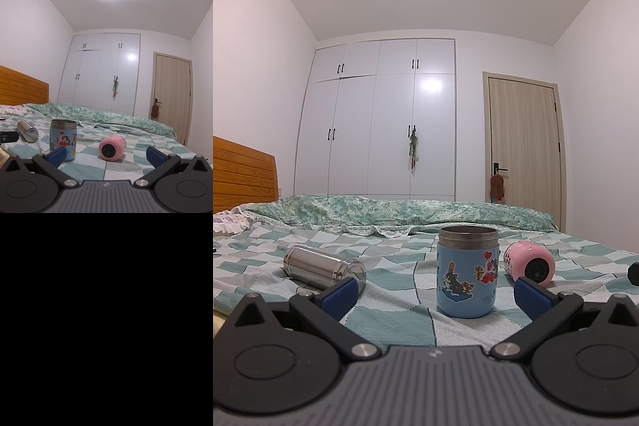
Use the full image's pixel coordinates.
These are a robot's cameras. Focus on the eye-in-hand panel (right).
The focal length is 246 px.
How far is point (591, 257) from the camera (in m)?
0.58
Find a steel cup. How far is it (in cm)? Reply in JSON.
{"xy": [323, 270], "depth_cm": 33.8}
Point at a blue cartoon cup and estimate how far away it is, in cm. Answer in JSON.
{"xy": [467, 272], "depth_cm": 28.7}
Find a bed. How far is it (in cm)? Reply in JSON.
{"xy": [399, 315], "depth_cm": 28.7}
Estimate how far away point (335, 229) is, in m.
1.05
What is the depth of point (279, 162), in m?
2.02
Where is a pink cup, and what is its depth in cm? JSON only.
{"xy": [532, 266], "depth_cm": 39.0}
